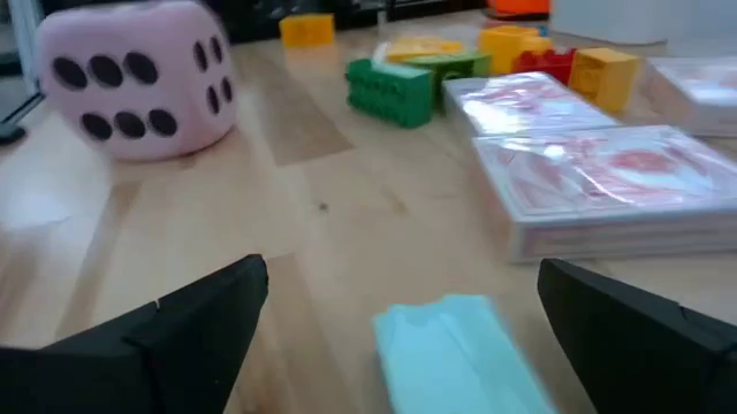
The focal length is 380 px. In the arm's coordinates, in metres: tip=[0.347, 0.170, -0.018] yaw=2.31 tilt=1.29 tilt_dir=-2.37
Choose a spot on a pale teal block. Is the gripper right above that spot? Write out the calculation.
Pale teal block: pixel (451, 351)
Where the gripper would land: (407, 328)
Offset right in the image ~ 0.010 m
Offset up in the image ~ -0.021 m
Image right, in the arm's axes = (cos(yaw), sin(yaw)) = (cos(2.31), sin(2.31)) = (-0.674, 0.739)
Image up, in the arm's axes = (-sin(yaw), cos(yaw)) = (-0.739, -0.674)
Move = offset right * image right + offset up * image up = 0.010 * (-0.674, 0.739) + (-0.021) * (-0.739, -0.674) = (0.009, 0.022) m
New position = tip + move = (0.347, 0.170) + (0.009, 0.022) = (0.356, 0.192) m
Distance to move = sqrt(0.009**2 + 0.022**2) = 0.024 m
Lined up (within 0.02 m)? 0.024 >= 0.02, so no
